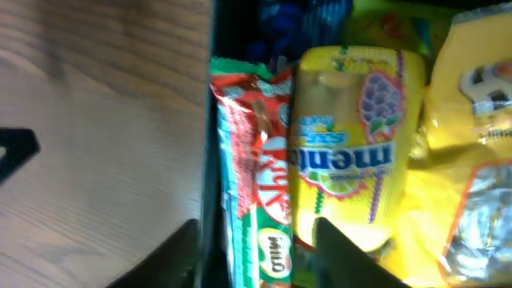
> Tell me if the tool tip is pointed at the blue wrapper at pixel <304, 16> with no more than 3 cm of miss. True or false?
False
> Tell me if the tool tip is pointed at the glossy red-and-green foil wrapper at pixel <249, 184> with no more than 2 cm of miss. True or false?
True
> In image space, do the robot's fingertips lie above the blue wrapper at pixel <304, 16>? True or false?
False
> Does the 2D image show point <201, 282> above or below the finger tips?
Below
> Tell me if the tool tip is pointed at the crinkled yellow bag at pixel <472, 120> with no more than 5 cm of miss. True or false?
False
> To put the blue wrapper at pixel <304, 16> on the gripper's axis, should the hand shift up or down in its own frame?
Up
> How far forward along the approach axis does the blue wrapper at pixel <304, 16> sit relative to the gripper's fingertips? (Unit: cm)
Around 8.3 cm
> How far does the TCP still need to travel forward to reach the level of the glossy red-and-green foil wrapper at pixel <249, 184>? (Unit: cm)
Around 2.1 cm
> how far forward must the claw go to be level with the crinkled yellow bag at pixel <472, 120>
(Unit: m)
Around 0.033 m
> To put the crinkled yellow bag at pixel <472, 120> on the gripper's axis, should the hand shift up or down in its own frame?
Up
